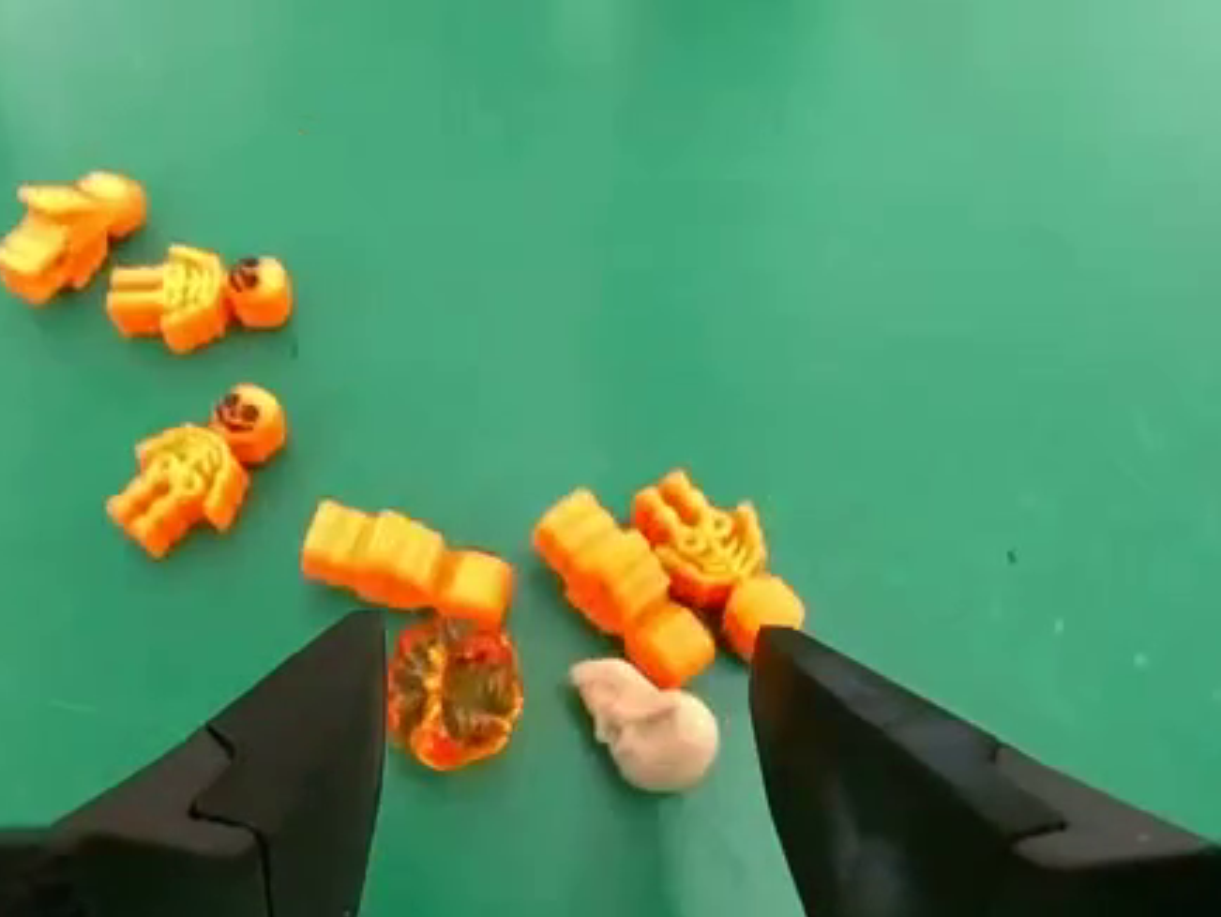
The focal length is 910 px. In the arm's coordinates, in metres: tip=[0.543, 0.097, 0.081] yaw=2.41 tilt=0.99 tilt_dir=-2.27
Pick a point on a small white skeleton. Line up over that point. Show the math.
Small white skeleton: pixel (656, 721)
Spot straight below the gripper: (556, 793)
Offset right in the picture ≈ 0.015 m
Offset up in the picture ≈ 0.007 m
Picture right, in the arm's axes = (cos(yaw), sin(yaw)) = (cos(2.41), sin(2.41)) = (-0.744, 0.668)
Picture up, in the arm's axes = (-sin(yaw), cos(yaw)) = (-0.668, -0.744)
Move = offset right × picture right + offset up × picture up = 0.015 × (-0.744, 0.668) + 0.007 × (-0.668, -0.744) = (-0.016, 0.005) m
Target = tip + move = (0.543, 0.097) + (-0.016, 0.005) = (0.527, 0.102) m
Distance to move = √((-0.016)² + 0.005²) = 0.017 m
Already lined up (within 0.02 m)? 0.017 < 0.02, so yes
